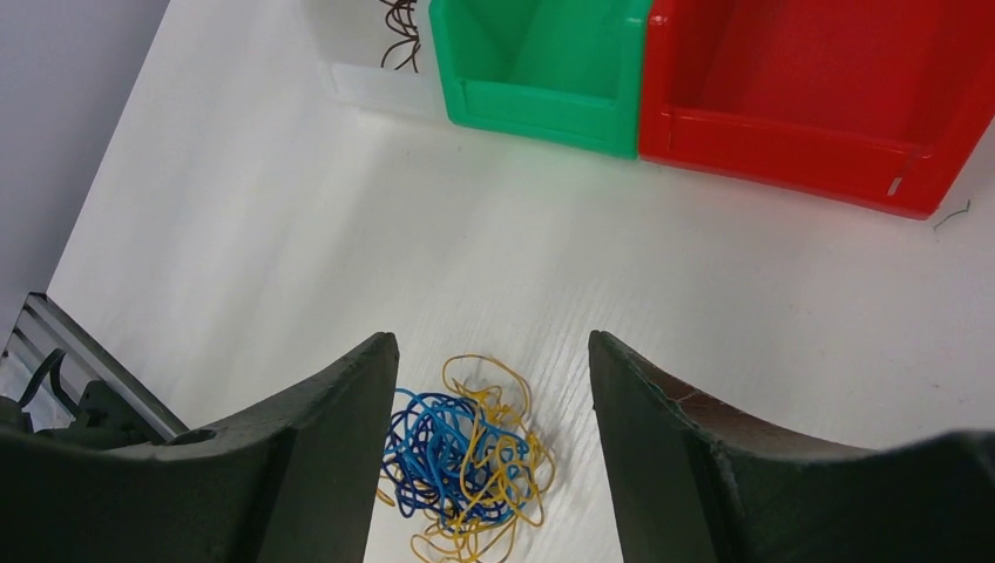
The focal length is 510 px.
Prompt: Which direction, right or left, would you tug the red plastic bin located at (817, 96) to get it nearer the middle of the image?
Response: left

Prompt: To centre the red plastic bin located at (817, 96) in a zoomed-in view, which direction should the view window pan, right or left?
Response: right

